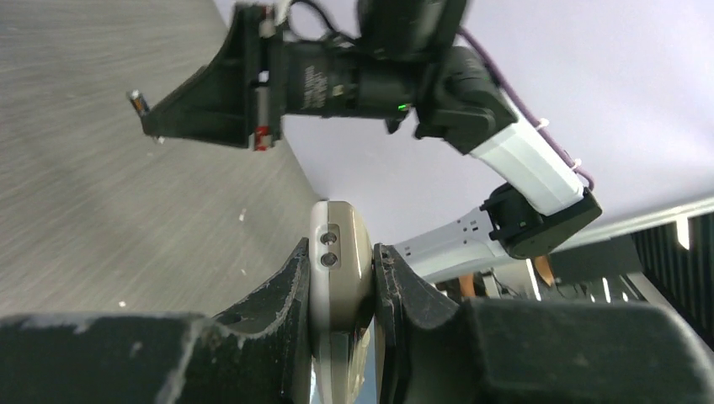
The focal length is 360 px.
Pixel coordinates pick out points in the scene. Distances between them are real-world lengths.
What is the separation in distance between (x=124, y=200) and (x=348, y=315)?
0.35m

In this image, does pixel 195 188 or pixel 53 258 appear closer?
pixel 53 258

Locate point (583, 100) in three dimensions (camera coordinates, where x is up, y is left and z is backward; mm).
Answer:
(209, -461, -736)

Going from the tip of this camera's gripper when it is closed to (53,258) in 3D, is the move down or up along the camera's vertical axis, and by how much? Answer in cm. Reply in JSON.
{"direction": "down", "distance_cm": 2.7}

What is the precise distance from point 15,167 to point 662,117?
3.320 feet

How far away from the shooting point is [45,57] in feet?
1.11

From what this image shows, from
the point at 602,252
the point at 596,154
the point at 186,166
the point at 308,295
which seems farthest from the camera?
the point at 602,252

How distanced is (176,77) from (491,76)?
1.380 ft

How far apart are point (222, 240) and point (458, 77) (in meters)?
0.36

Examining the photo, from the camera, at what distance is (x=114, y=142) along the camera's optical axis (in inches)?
14.86

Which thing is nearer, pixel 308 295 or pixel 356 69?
pixel 308 295

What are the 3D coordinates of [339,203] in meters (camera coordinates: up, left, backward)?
(0.000, 0.006, -0.127)

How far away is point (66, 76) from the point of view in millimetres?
350

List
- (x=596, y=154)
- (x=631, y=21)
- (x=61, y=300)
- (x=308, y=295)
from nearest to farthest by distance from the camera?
(x=308, y=295), (x=61, y=300), (x=631, y=21), (x=596, y=154)

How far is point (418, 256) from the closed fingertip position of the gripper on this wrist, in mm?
402

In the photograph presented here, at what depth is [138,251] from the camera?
36.3cm

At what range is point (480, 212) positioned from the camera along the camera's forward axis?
1.661 feet

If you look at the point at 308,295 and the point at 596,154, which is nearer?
the point at 308,295

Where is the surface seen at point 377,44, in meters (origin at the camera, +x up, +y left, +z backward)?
(0.112, -0.015, -0.256)

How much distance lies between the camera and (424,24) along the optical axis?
246 millimetres

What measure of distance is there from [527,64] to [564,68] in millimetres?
73

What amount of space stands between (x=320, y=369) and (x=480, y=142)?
0.875ft

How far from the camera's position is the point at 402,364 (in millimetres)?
70

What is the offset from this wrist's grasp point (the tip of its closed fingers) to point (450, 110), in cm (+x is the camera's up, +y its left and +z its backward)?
(9.1, -7.7, -13.8)

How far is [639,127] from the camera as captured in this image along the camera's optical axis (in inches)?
29.49

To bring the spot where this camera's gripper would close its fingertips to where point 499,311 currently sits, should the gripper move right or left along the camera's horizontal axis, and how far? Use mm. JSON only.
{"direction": "right", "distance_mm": 17}

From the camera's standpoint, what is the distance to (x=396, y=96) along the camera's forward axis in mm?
290
